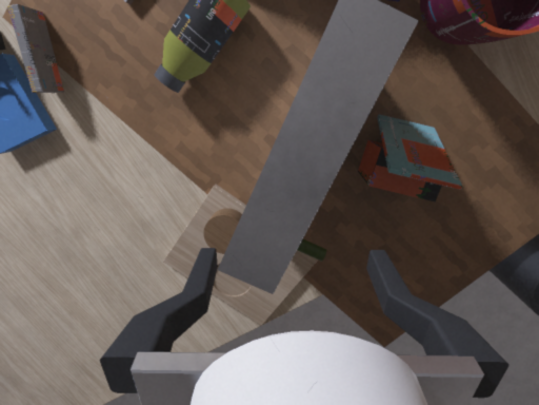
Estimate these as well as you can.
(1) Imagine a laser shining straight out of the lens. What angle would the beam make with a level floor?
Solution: around 72°
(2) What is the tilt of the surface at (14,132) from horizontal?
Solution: around 0°
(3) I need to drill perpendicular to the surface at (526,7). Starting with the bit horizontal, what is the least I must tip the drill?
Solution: around 5°
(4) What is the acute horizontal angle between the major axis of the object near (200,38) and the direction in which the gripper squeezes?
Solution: around 51°
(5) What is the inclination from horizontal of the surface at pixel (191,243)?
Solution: around 0°
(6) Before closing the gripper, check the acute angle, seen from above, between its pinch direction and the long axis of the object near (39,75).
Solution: around 84°
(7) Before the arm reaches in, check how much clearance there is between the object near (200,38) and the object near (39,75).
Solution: around 12.5 centimeters
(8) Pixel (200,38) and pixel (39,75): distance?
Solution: around 18.6 centimeters
